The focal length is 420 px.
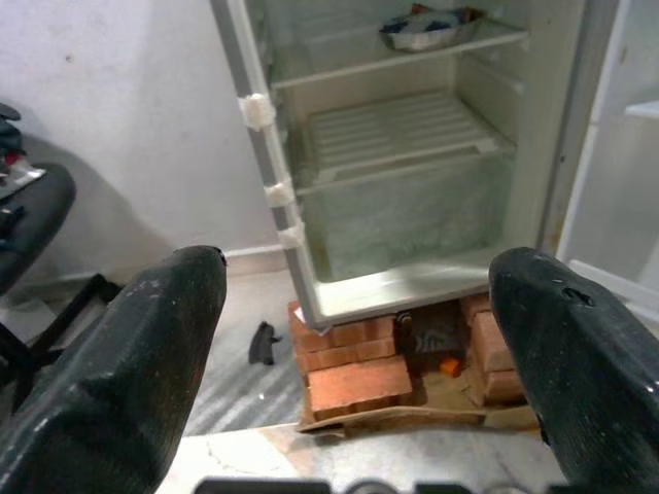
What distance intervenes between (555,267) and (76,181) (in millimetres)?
1170

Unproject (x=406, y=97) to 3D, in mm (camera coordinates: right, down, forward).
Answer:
(151, -311, 860)

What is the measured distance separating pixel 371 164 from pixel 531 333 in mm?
622

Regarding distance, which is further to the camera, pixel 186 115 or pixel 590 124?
pixel 186 115

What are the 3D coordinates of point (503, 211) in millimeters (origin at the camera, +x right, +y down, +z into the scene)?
(322, -69, 791)

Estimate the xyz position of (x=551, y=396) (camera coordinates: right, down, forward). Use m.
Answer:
(0.039, 0.027, 0.075)

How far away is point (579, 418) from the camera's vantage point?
67 millimetres

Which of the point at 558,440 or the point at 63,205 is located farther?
the point at 63,205

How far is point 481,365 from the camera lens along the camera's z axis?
30.46 inches

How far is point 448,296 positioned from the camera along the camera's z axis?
0.783 metres

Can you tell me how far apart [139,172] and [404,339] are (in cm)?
75.0

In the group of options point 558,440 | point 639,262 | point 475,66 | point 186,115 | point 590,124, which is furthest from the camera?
point 186,115

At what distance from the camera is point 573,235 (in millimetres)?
536

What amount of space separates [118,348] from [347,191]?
2.165 feet

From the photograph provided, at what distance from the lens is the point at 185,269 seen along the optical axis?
8.1 cm

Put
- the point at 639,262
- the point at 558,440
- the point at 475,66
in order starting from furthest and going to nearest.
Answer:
the point at 475,66 > the point at 639,262 > the point at 558,440

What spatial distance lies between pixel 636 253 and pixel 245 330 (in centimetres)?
83.8

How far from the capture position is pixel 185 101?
3.018 feet

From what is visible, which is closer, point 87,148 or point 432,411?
point 432,411

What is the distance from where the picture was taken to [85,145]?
96.9cm

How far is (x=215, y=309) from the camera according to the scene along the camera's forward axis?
0.315 ft

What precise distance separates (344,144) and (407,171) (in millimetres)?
131

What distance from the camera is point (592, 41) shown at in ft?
1.617
